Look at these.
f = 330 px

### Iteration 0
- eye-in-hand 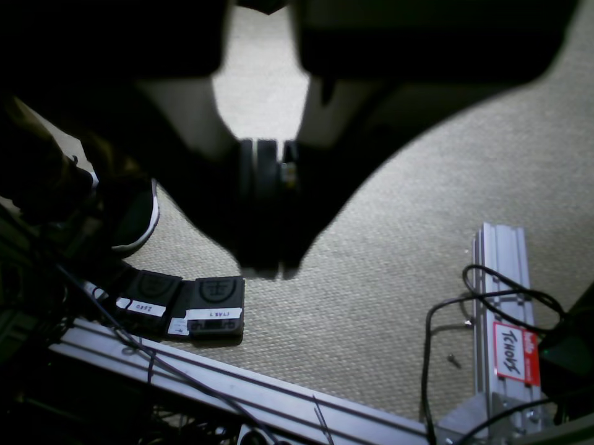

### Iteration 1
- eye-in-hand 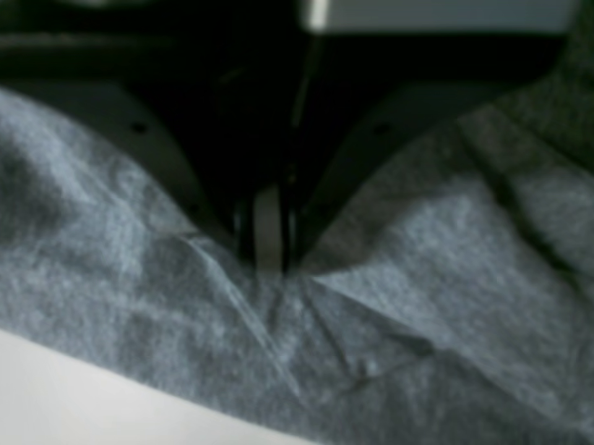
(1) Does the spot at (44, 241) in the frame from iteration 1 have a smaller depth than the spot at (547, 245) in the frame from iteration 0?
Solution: yep
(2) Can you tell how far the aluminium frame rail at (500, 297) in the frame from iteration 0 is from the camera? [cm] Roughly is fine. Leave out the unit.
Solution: 55
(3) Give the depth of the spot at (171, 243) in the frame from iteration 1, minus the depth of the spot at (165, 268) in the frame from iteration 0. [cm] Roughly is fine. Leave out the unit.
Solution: -51
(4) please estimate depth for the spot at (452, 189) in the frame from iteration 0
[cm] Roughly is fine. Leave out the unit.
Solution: 77
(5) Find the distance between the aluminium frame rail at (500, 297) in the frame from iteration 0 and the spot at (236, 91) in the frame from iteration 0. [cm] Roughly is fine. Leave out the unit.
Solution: 83
